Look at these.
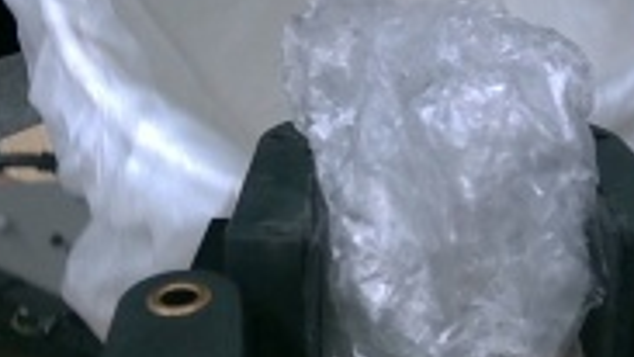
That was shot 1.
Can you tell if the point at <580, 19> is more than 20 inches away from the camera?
no

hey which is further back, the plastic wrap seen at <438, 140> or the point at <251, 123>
point at <251, 123>

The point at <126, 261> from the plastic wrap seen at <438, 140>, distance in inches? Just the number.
4.6

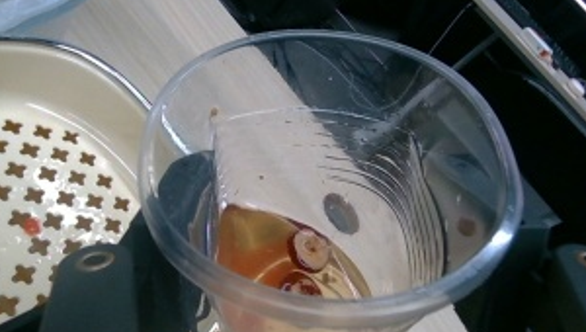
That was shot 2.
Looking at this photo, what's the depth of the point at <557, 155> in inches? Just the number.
36.5

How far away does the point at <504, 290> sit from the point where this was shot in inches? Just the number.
3.0

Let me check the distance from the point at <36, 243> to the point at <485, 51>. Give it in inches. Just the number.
72.2

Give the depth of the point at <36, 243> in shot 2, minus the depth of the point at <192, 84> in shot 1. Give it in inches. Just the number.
-6.6

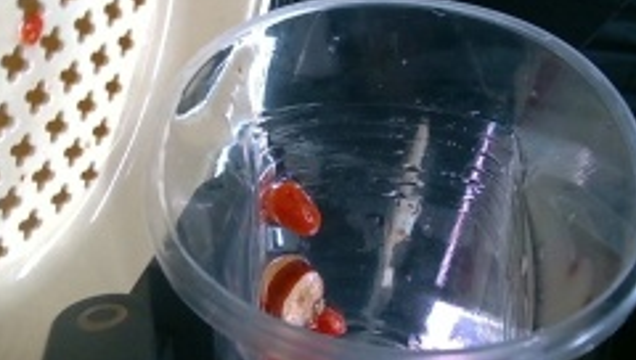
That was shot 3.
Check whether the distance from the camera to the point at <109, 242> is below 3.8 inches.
no

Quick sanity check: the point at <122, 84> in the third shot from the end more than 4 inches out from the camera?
yes

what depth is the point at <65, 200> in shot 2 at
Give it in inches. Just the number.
6.5

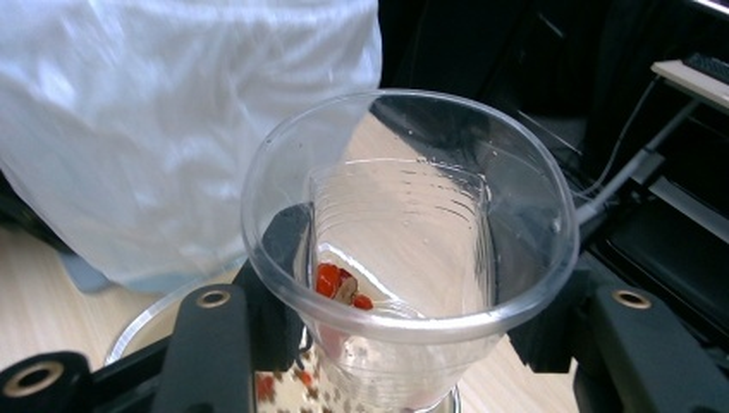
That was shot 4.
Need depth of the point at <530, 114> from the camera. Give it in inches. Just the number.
84.6

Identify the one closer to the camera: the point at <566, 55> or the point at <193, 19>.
point at <193, 19>

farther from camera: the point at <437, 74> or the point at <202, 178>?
point at <437, 74>

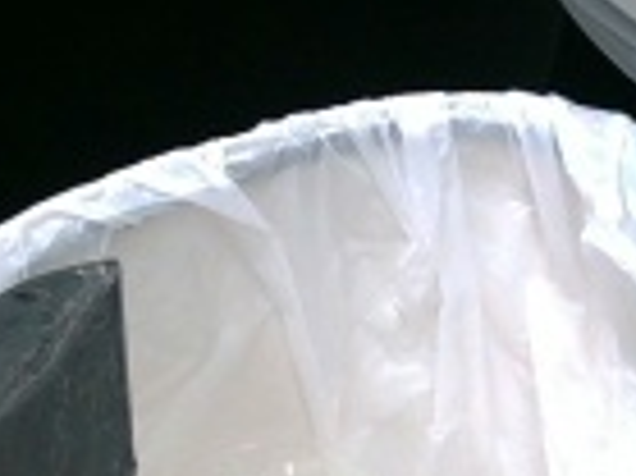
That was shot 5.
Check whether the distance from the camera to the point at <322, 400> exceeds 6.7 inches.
yes

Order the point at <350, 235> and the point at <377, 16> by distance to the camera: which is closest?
point at <350, 235>

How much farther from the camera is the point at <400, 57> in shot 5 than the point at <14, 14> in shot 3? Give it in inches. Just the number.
49.0

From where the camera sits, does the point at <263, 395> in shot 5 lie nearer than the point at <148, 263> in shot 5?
no

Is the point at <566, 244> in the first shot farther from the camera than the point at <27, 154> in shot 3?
no

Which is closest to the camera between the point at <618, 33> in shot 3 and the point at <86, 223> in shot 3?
point at <86, 223> in shot 3

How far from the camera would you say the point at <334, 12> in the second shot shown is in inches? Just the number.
82.9

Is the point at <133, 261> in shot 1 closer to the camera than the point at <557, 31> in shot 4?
yes

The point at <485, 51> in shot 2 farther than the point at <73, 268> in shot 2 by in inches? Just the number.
64.2

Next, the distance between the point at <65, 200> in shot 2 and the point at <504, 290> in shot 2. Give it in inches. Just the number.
6.1

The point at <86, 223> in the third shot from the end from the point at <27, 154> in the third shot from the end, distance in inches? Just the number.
1.2

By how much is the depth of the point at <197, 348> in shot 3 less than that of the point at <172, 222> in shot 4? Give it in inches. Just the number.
5.8

